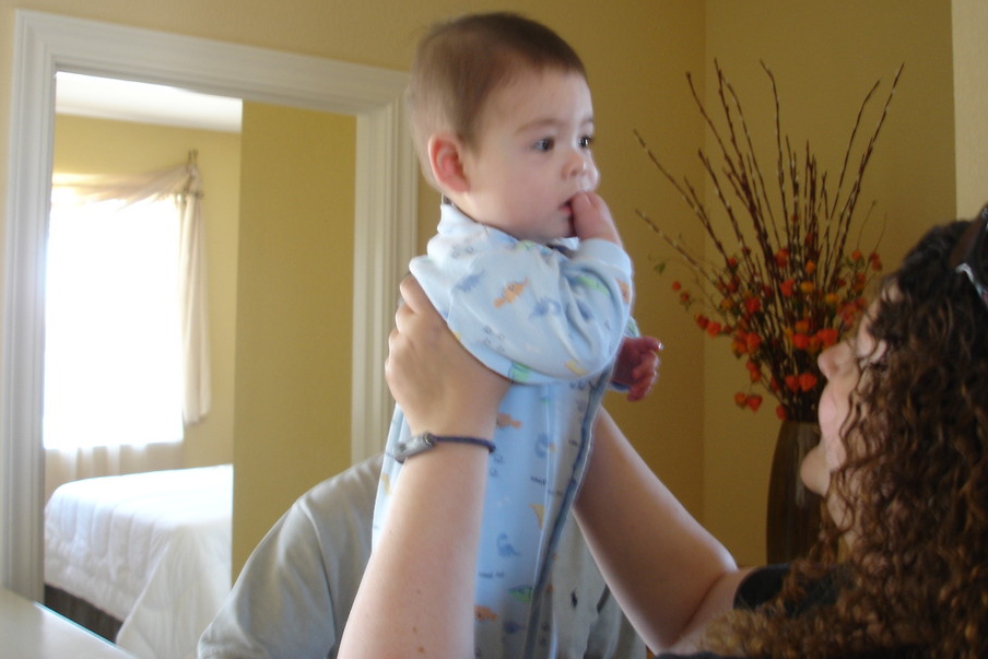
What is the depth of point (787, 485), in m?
2.520
